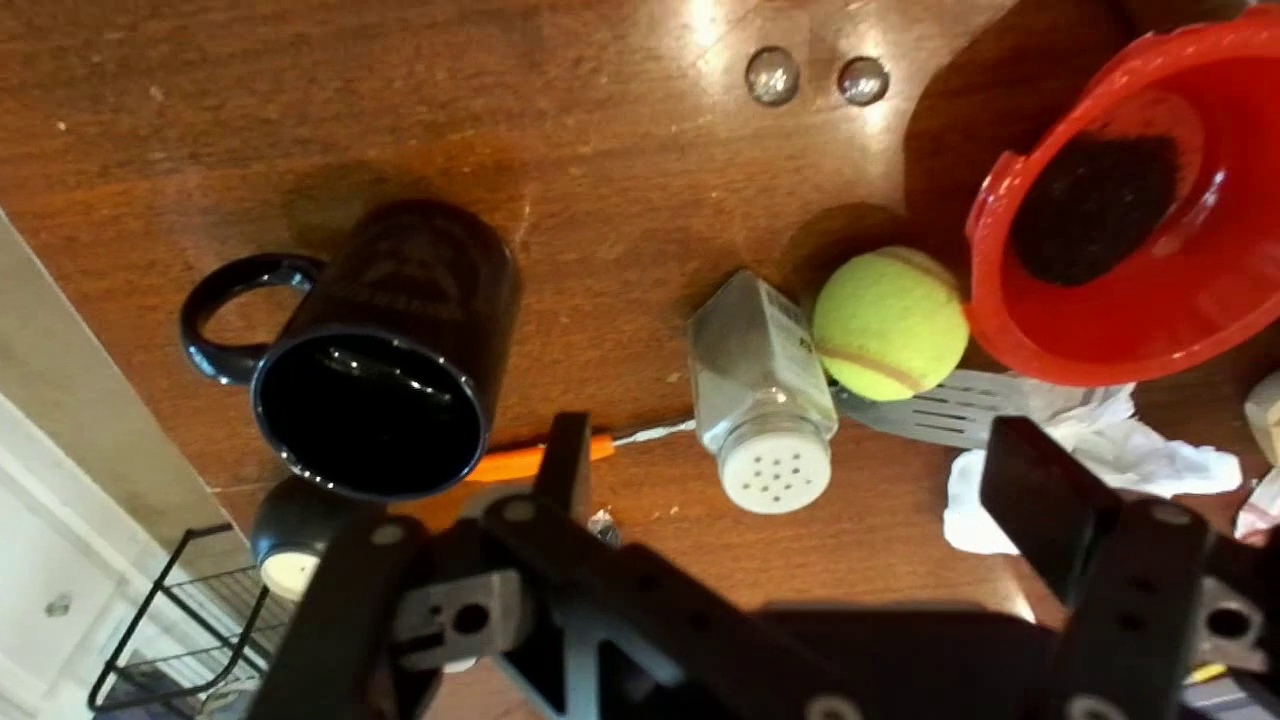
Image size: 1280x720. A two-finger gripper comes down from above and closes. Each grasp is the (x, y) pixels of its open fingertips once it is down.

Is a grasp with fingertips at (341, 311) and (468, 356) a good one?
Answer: No

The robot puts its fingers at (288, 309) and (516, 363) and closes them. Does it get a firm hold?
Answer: Yes

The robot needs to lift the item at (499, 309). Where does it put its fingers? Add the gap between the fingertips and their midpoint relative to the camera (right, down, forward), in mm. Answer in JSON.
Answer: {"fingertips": [[290, 290], [511, 377]], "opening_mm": 90, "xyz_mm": [-96, -11, 293]}

